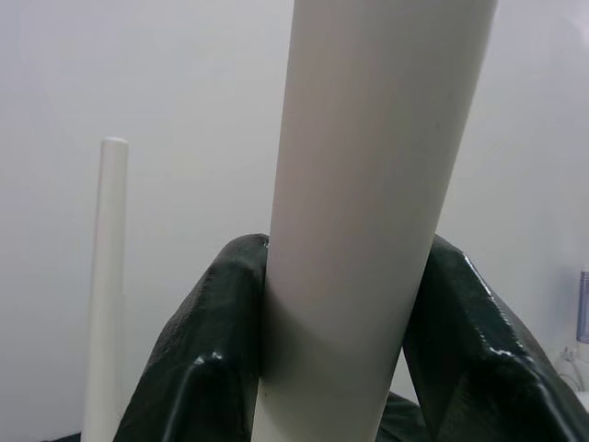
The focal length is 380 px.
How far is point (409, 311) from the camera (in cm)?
7.4
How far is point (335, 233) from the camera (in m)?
0.063
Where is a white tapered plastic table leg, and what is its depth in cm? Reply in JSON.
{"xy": [383, 74], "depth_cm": 5.7}
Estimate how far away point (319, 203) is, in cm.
6.3
